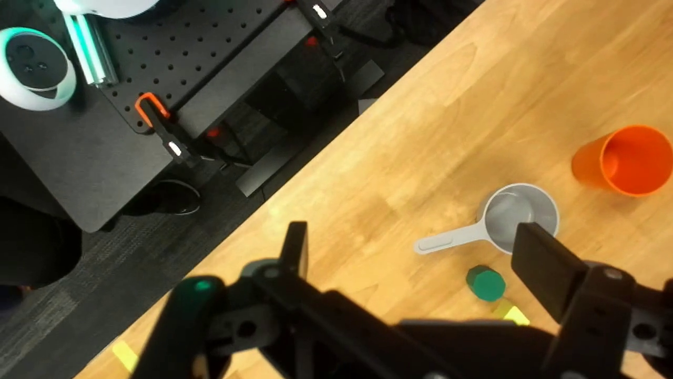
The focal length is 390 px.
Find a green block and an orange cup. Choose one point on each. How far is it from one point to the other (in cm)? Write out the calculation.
Green block: pixel (487, 285), depth ≈ 47.1 cm
Orange cup: pixel (591, 163), depth ≈ 44.4 cm
Difference in the image plane ≈ 18.3 cm
Depth difference = 47.1 - 44.4 = 2.7 cm
Total distance = √(difference in the image plane² + depth difference²) = √(18.3² + 2.7²) = 18.5 cm
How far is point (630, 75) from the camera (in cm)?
49.6
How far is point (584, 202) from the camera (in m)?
0.502
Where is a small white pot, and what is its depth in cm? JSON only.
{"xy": [507, 216], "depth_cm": 50.9}
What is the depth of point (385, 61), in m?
1.317
